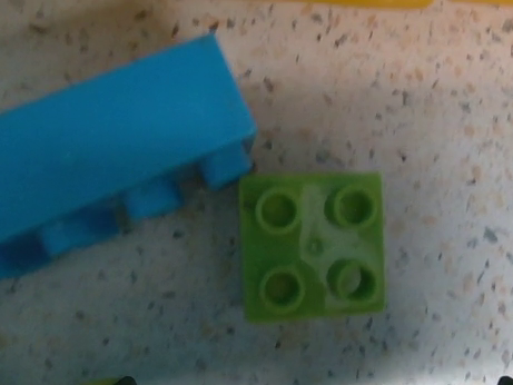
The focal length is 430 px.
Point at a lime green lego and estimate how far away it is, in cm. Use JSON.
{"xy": [313, 227], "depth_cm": 9.3}
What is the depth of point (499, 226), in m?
0.123
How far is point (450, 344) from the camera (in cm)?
12.3
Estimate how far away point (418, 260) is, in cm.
11.9
